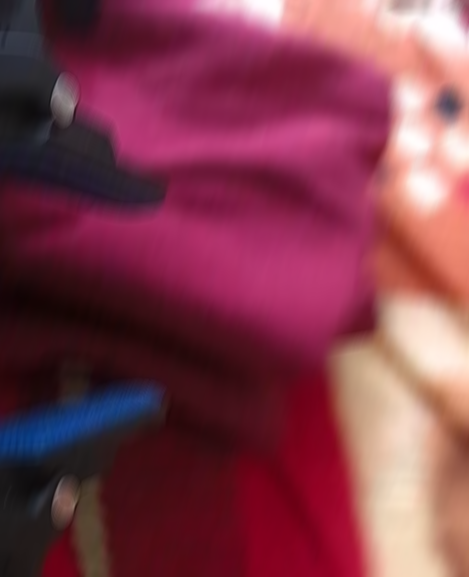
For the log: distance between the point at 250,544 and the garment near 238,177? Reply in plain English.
Just about 5.5 inches.
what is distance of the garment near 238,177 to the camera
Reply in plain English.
That's 6.5 inches.
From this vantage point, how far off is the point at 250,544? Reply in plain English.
The point at 250,544 sits about 6.6 inches away.
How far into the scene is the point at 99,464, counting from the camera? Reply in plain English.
Around 3.6 inches.
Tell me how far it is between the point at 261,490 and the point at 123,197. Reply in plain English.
Best guess: 5.1 inches.
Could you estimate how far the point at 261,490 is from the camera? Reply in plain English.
Estimated at 7.0 inches.
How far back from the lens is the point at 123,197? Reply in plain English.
Looks like 4.1 inches.
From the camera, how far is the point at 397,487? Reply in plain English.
7.7 inches or so.
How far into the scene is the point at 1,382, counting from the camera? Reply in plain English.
It's roughly 6.2 inches from the lens.
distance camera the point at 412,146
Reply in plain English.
Maybe 12.8 inches.
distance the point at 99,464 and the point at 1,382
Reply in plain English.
~3.5 inches
